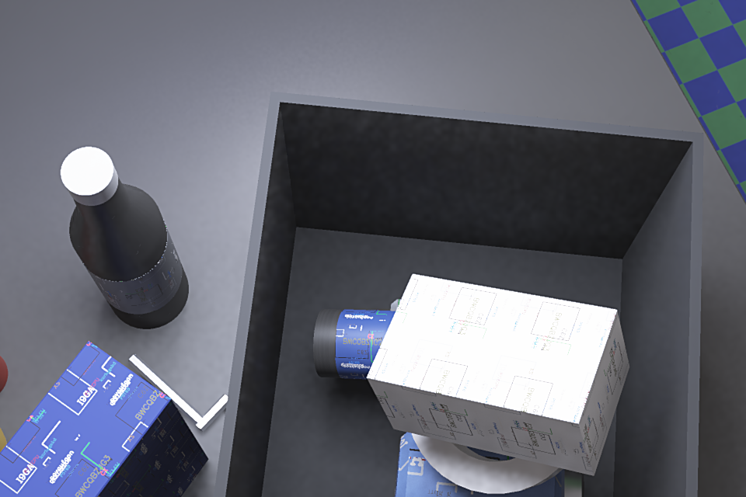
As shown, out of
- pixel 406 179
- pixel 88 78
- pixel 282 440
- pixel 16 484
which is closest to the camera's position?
pixel 16 484

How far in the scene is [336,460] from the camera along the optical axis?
91.7cm

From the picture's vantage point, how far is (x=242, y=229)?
977 millimetres

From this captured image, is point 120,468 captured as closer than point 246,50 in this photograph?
Yes

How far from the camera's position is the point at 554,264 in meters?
0.967

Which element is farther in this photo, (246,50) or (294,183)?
(246,50)

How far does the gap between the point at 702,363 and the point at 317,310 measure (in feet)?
0.941

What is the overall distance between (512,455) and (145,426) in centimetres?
21.1

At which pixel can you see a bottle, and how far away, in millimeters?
(123, 242), 802 millimeters

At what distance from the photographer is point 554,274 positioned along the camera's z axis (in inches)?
37.98

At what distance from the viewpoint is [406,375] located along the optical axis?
0.726m

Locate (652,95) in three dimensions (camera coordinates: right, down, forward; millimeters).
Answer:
(221, -121, 1018)

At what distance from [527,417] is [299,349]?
283 mm

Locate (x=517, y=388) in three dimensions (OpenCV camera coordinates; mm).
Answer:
(79, 77, 701)

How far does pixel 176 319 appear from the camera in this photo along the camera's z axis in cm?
95.3

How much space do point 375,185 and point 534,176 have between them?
0.112 m

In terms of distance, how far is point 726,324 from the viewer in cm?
95.7

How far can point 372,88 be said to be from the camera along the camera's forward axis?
3.338ft
